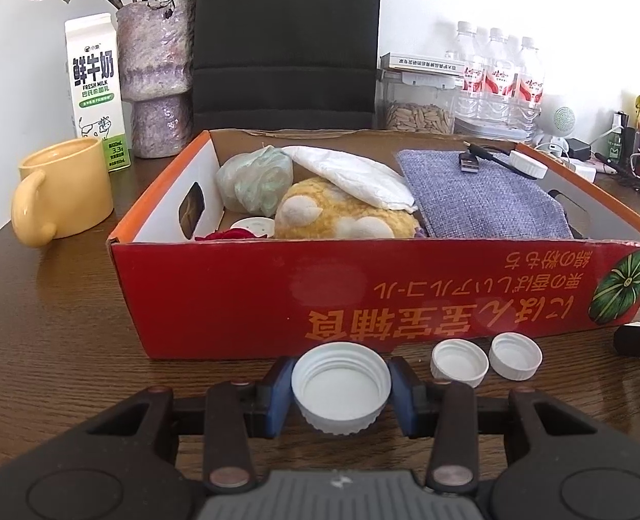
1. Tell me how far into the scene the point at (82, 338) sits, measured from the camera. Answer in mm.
Maybe 196 millimeters.
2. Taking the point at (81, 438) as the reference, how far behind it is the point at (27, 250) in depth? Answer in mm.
Estimated 224 millimeters.
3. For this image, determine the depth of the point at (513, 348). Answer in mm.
It's roughly 184 millimeters from the lens.
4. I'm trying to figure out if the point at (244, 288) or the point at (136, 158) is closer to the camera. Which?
The closer one is the point at (244, 288).
